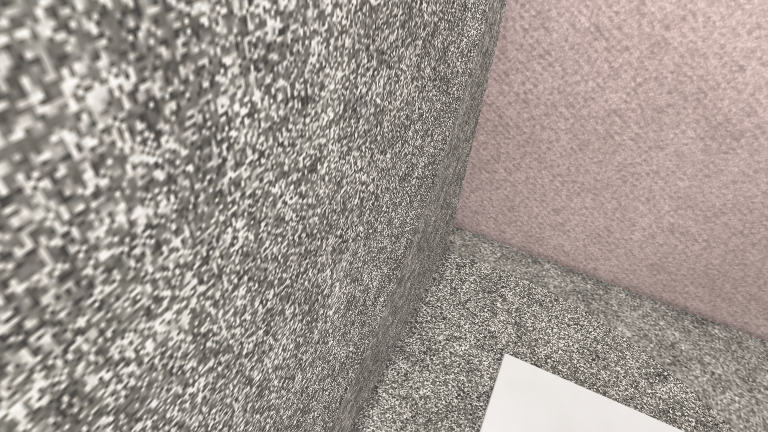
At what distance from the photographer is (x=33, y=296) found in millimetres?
271

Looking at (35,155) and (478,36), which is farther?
(478,36)

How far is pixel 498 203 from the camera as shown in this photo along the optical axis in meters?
1.879

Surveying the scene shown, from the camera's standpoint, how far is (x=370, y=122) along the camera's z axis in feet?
2.171

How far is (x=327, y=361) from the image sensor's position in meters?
0.887

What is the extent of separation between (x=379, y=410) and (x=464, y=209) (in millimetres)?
919

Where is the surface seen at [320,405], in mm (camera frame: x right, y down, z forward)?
(-133, 397, 953)

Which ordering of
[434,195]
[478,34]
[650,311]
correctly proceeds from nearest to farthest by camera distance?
[478,34] → [434,195] → [650,311]

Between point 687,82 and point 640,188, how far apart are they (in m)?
0.387

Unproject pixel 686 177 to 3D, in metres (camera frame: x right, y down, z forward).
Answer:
(0.987, -0.126, 1.487)

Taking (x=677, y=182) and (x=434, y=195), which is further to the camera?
(x=677, y=182)

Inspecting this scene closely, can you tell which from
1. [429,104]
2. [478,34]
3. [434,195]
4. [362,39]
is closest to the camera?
[362,39]

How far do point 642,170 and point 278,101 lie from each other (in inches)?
57.93

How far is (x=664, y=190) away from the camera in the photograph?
154.4 centimetres

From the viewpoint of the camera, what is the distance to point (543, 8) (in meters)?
1.373

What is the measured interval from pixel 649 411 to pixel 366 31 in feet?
5.079

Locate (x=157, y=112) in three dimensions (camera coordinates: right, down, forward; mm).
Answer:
(-153, -70, 308)

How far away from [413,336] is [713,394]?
40.54 inches

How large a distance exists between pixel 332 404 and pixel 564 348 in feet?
3.172

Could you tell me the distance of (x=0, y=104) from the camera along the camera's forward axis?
0.723 feet

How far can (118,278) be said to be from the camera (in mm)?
327

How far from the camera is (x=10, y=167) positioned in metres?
0.235

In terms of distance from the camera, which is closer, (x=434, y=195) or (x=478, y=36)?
(x=478, y=36)
